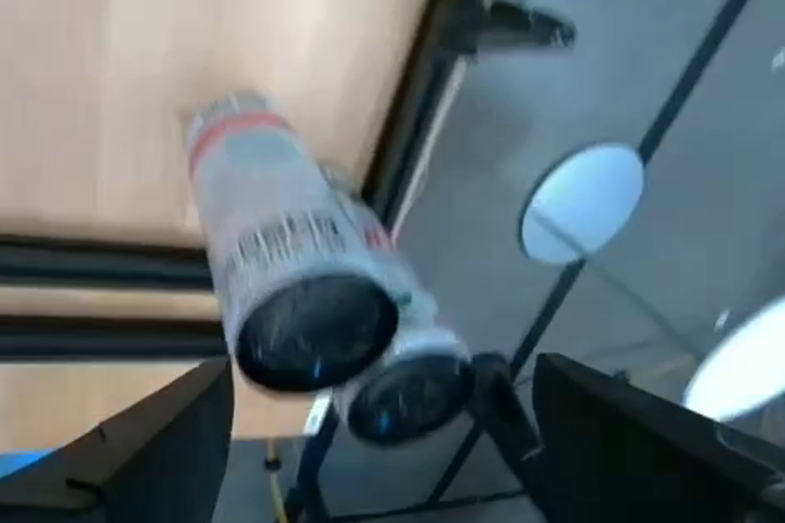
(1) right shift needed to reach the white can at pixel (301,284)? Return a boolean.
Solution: false
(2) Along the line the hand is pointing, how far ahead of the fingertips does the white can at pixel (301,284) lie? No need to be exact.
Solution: 6 cm
